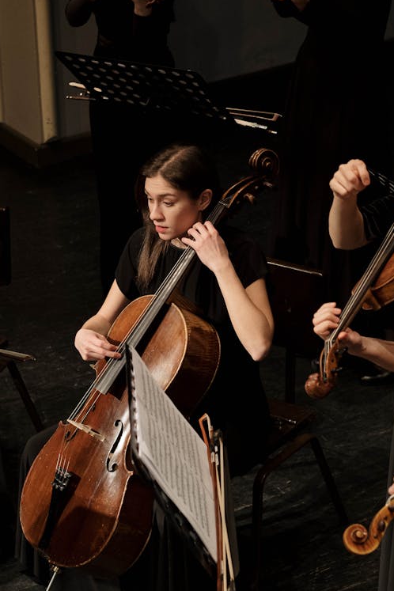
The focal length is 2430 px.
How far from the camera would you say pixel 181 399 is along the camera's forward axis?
5961mm

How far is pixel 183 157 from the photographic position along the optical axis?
6394 millimetres

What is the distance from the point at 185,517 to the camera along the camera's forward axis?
4.17 m

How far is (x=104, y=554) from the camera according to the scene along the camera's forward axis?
19.6 feet

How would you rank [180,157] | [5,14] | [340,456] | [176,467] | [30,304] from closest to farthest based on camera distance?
[176,467]
[180,157]
[340,456]
[30,304]
[5,14]

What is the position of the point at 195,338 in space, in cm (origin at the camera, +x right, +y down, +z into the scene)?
(0, 10, 593)

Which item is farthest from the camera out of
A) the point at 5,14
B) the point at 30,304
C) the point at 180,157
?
the point at 5,14

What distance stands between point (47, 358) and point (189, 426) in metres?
4.58

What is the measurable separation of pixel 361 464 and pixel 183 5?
237 inches

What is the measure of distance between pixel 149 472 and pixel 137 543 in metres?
1.98

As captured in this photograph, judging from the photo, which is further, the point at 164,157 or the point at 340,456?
the point at 340,456

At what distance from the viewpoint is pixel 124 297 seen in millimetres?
6796

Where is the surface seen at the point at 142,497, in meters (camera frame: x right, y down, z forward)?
(-0.13, 0.49, 5.92)

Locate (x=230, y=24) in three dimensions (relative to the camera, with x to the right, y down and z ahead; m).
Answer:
(0.19, -1.56, 14.00)

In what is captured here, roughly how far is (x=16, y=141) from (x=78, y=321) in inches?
136

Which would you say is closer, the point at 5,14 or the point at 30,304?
the point at 30,304

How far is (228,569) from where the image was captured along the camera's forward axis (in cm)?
481

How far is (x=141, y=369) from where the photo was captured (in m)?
4.63

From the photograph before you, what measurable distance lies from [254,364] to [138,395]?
2323 millimetres

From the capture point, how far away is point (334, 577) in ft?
22.7

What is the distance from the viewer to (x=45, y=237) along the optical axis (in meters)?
11.4

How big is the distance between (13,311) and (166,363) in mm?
4283

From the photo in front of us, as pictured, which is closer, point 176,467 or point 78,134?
point 176,467
